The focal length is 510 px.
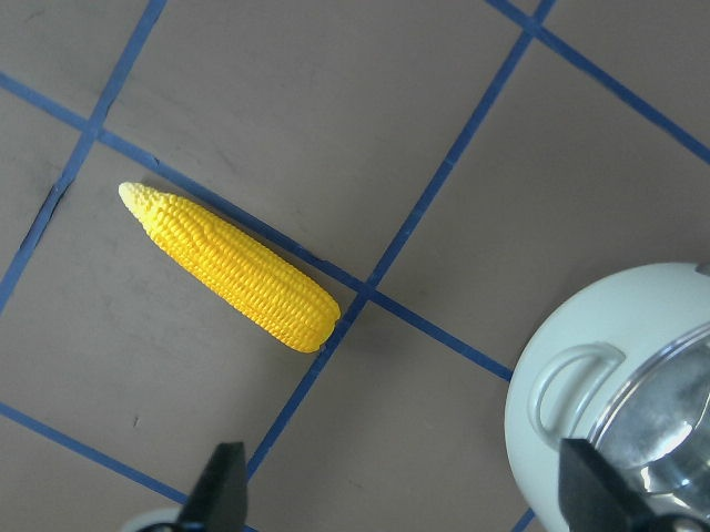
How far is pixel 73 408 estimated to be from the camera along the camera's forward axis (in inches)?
16.56

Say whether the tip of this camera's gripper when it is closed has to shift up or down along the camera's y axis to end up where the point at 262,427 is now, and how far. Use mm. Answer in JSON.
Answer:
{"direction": "down", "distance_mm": 79}

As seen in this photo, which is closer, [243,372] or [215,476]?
[215,476]

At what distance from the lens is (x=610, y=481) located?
11.9 centimetres

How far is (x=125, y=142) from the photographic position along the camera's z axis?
0.384m

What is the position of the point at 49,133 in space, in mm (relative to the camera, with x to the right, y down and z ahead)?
(-230, -98, 379)

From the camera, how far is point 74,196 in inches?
15.31

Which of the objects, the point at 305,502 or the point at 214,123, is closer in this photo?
the point at 214,123

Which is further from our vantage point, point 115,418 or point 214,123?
point 115,418

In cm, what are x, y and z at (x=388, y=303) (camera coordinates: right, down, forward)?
(2.4, 3.1, 42.0)

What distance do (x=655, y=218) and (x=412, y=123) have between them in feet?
0.707

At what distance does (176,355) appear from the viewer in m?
0.418

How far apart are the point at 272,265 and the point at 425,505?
0.262 m

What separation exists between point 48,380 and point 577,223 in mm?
448

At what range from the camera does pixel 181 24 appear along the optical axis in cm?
37.0

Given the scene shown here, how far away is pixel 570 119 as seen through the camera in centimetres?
40.0

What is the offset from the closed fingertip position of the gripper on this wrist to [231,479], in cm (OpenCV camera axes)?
(-4.5, -0.4, -3.0)

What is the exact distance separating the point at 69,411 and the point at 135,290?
119mm

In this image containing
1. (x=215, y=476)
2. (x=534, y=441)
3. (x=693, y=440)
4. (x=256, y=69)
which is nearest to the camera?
(x=215, y=476)

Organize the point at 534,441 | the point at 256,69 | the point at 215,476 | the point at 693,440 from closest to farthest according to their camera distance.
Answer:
the point at 215,476, the point at 534,441, the point at 256,69, the point at 693,440

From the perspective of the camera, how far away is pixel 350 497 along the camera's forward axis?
0.452 m

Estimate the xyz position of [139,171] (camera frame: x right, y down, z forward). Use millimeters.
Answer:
(-167, -71, 388)

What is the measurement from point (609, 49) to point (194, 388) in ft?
1.392

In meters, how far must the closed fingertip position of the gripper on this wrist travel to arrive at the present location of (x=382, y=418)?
0.289

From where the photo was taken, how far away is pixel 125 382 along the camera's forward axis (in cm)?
41.9

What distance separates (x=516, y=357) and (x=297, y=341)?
0.622ft

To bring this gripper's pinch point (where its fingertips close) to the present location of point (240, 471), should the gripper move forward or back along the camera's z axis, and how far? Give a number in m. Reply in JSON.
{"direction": "back", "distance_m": 0.020}
